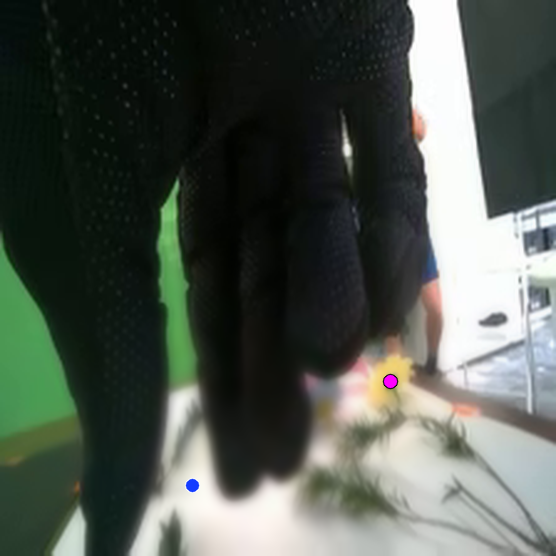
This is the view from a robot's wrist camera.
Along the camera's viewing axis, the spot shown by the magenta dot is 26 cm out.
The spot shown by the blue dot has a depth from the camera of 21 cm.
